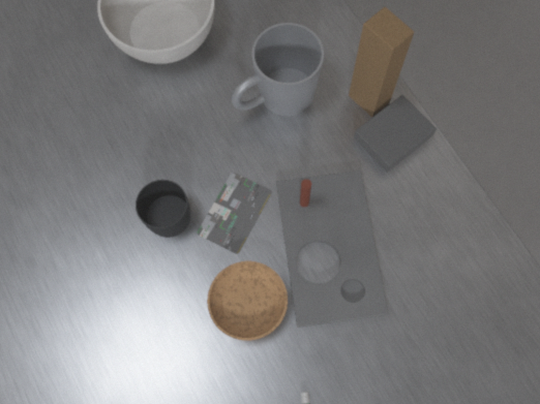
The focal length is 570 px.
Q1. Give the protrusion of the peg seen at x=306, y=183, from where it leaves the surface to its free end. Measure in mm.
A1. 56 mm

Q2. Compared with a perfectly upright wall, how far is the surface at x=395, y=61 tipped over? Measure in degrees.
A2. 0 degrees

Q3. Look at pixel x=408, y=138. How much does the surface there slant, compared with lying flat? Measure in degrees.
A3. 0 degrees

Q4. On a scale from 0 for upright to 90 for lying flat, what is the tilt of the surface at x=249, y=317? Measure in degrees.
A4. 90 degrees

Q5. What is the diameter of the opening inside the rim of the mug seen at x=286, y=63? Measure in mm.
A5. 74 mm

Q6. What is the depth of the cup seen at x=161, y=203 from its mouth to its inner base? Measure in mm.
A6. 39 mm

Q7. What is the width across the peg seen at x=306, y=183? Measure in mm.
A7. 11 mm

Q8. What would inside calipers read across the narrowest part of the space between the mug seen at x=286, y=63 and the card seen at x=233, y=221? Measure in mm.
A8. 73 mm

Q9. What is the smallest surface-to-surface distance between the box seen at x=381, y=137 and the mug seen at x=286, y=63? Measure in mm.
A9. 66 mm

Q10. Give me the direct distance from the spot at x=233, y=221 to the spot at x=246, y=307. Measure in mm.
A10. 101 mm

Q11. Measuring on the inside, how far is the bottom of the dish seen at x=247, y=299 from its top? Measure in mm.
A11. 16 mm

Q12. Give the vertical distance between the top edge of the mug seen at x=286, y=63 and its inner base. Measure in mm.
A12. 74 mm

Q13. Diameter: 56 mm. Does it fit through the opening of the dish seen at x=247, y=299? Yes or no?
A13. Yes

